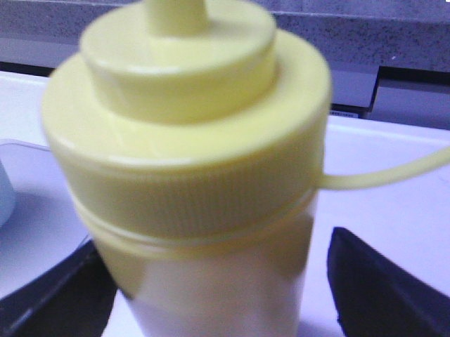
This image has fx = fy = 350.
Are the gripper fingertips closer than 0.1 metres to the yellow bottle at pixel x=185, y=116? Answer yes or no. Yes
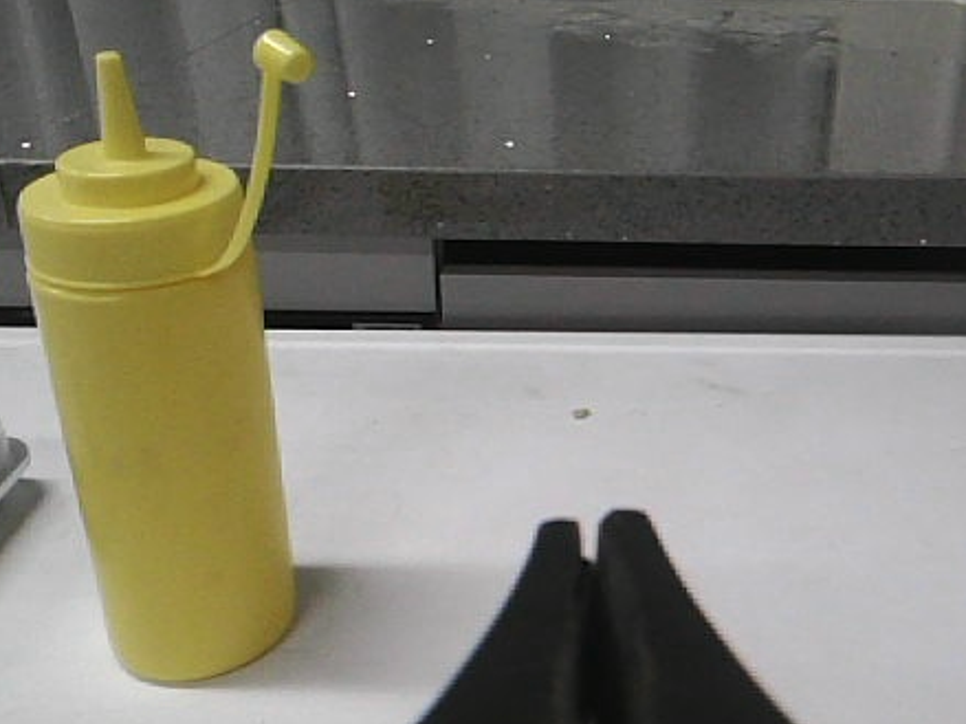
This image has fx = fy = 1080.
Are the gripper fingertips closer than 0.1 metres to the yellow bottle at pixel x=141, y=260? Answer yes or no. No
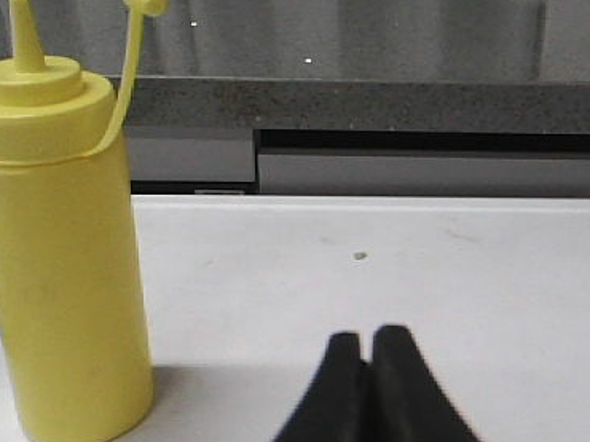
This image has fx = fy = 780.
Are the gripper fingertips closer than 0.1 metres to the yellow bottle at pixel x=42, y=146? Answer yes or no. No
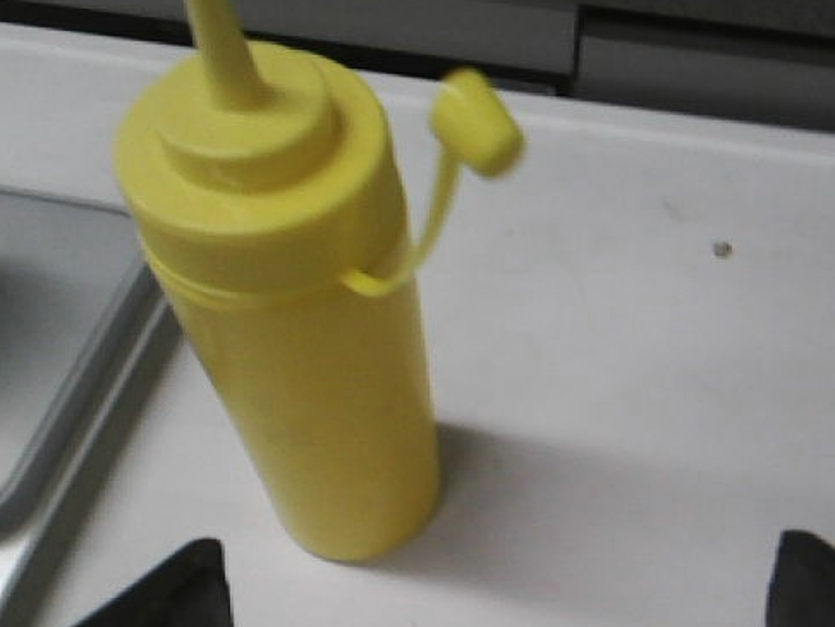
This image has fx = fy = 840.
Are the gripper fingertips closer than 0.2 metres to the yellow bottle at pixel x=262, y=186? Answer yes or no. Yes
